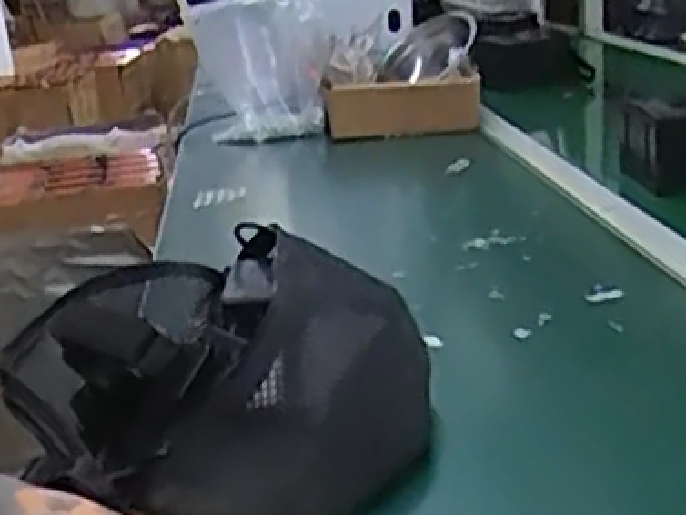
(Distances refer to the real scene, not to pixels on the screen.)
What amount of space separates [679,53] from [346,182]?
77.0 cm

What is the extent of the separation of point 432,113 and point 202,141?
12.63 inches

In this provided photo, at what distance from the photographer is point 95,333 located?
0.509 m

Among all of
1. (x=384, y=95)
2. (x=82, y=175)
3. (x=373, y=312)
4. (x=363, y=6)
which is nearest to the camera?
(x=373, y=312)

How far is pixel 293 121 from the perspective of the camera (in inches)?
54.17

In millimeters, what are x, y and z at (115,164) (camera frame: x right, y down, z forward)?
(-470, -192, 2128)

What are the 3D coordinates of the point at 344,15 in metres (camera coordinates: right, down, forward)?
(0.002, -0.348, 1.495)

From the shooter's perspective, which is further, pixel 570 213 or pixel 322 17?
pixel 322 17

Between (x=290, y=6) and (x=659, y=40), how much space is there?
2.615 ft

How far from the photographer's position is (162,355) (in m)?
0.501

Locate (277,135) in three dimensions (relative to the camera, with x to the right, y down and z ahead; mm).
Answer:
(-87, -162, 1377)

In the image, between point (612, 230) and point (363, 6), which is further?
point (363, 6)

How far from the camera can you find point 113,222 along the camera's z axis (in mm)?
2000

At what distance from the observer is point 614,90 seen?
6.177 ft

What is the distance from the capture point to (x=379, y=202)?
4.312 feet

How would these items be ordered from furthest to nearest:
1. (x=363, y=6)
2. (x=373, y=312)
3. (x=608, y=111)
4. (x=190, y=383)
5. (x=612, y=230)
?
(x=608, y=111), (x=363, y=6), (x=612, y=230), (x=373, y=312), (x=190, y=383)

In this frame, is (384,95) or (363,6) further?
(363,6)

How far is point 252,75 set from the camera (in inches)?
54.82

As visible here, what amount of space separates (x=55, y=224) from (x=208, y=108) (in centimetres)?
67.1

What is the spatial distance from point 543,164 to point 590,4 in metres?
1.013

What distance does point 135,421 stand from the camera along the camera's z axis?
50.4 cm

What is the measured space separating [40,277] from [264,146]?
0.692 m

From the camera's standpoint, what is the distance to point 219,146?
139.0cm
